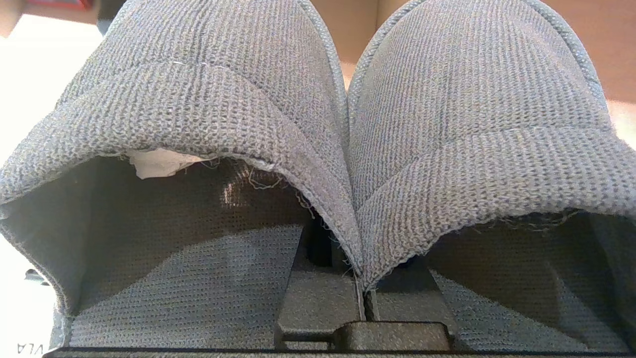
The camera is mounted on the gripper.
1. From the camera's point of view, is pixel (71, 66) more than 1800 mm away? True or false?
false
